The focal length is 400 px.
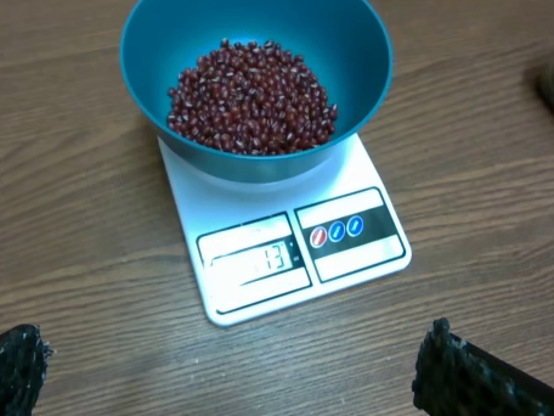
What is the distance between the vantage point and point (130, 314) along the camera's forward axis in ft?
0.860

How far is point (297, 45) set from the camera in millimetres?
316

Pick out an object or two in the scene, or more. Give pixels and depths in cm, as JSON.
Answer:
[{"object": "white scale", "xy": [298, 251], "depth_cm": 27.8}, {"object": "blue bowl", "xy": [255, 62], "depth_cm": 30.7}]

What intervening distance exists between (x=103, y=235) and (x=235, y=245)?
101 millimetres

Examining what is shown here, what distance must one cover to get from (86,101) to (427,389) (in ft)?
1.110

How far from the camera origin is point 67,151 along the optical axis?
30.9 centimetres

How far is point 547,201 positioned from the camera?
0.342 metres

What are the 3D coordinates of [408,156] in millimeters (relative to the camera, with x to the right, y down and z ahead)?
(110, -44, 345)

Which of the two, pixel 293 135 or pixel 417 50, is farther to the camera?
pixel 417 50

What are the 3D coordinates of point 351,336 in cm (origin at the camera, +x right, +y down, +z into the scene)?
(5.0, 8.8, 27.5)

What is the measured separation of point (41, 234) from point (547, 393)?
30.3cm

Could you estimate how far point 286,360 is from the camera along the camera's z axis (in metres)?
0.263

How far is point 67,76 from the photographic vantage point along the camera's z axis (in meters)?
0.342

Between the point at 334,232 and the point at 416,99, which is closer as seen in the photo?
the point at 334,232

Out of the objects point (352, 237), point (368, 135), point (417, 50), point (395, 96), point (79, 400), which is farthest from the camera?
point (417, 50)

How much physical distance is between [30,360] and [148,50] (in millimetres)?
225

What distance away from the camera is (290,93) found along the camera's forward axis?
299 mm

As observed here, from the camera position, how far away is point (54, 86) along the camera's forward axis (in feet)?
1.101
